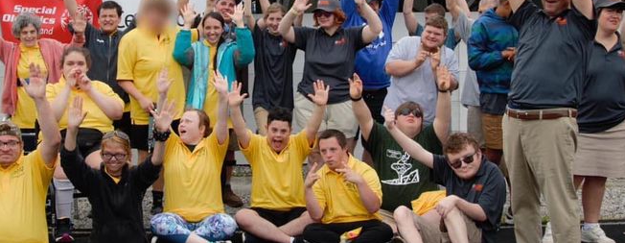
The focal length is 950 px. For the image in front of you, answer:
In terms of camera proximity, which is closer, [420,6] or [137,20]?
[137,20]

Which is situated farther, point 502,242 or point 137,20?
point 137,20

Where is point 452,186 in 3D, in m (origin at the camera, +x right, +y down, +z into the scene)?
(0.91, 0.42, 6.21)

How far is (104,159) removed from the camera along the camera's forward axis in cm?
594

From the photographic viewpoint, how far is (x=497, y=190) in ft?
19.9

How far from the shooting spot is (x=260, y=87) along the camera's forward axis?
8033mm

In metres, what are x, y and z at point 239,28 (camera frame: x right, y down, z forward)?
(-0.59, -0.75, 7.64)

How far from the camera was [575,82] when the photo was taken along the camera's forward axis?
5.41 metres

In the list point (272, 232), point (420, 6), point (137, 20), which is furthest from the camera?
point (420, 6)

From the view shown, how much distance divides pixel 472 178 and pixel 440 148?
2.43 feet

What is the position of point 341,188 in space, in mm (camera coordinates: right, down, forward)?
(201, 463, 6606)

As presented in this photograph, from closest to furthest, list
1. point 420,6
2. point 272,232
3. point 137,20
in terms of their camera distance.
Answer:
point 272,232, point 137,20, point 420,6

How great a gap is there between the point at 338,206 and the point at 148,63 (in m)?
2.19

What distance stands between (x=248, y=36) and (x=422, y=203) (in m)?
2.09

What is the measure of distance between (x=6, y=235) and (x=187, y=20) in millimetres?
2655

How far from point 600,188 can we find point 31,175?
3890mm

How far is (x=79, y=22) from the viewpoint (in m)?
8.11

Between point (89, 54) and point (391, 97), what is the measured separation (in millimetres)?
2444

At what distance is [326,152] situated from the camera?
6.37 m

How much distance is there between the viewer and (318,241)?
647 cm

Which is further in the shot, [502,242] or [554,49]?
[502,242]

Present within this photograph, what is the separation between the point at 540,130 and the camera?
5.40 m

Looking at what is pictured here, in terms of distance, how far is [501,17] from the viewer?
7.09m
